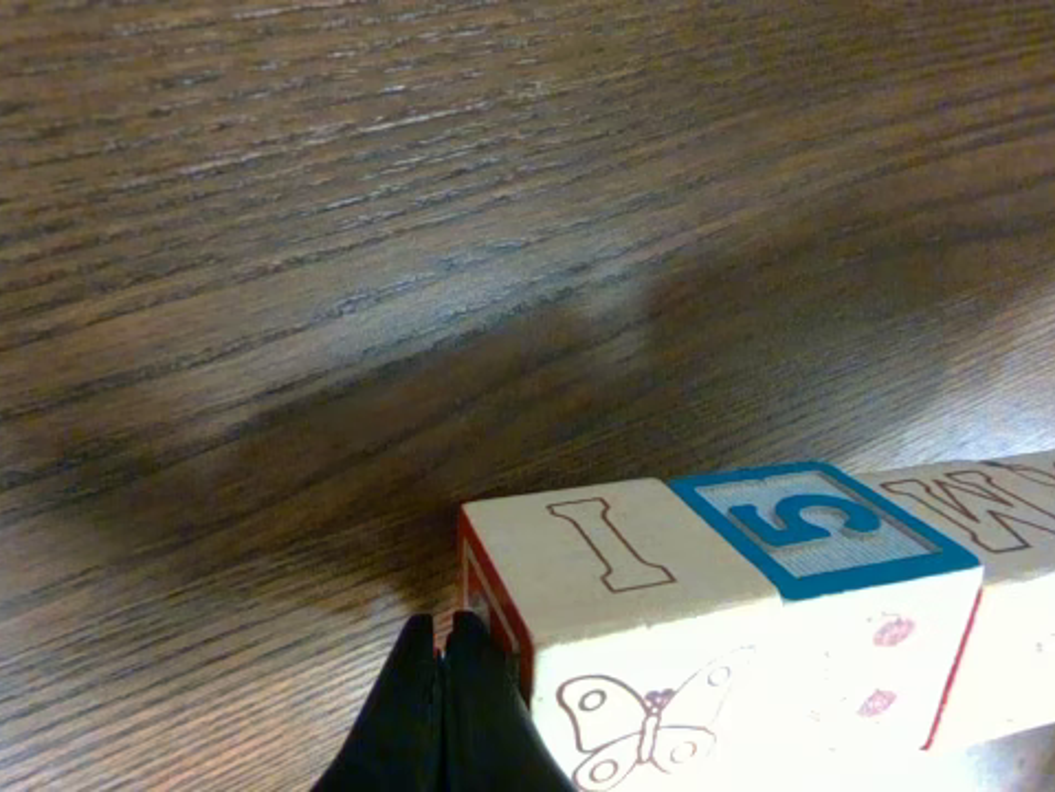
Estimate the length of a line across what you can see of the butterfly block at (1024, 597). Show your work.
Actual size ≈ 4.0 cm
Edge pixels: (1005, 461), (1042, 722)
Size in pixels = √((1042 - 1005)² + (722 - 461)²) = 264 px
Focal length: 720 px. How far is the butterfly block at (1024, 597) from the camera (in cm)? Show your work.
Depth = focal length × actual size / size in pixels = 720 × 4.0 / 264 = 10.9 cm
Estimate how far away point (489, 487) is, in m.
0.103
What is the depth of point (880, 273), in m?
0.131
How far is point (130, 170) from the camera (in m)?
0.068
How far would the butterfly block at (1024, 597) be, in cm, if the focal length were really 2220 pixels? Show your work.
Depth = focal length × actual size / size in pixels = 2220 × 4.0 / 264 = 33.6 cm
